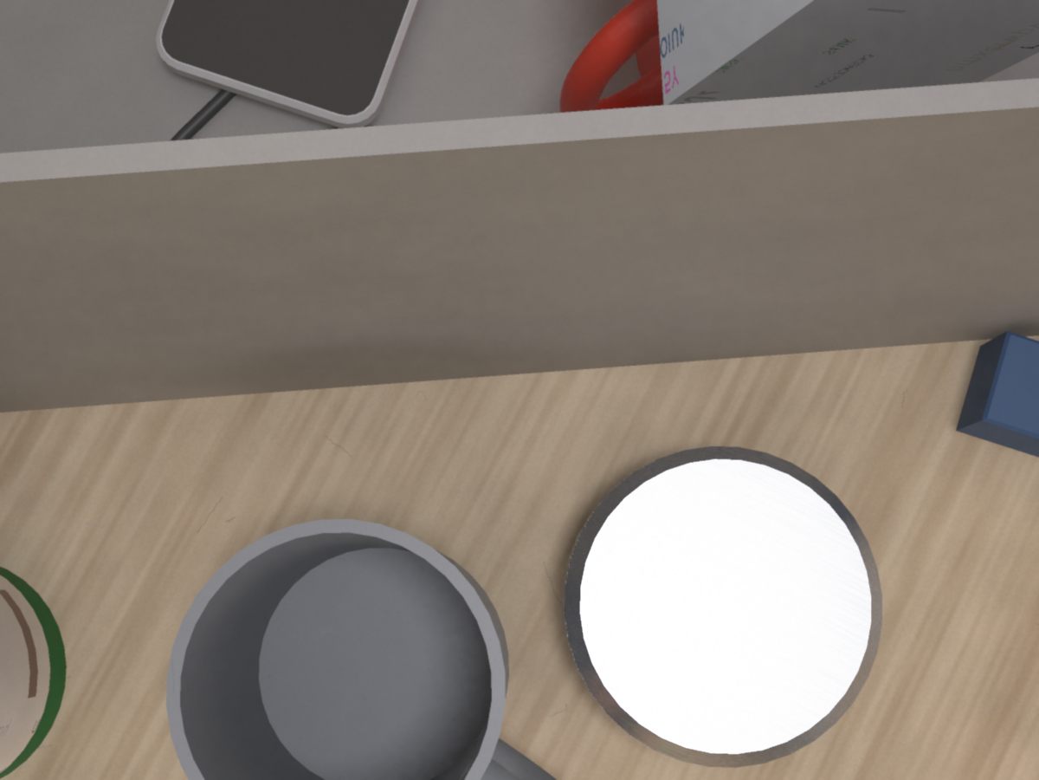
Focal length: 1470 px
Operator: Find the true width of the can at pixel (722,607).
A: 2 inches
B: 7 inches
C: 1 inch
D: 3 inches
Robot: D: 3 inches
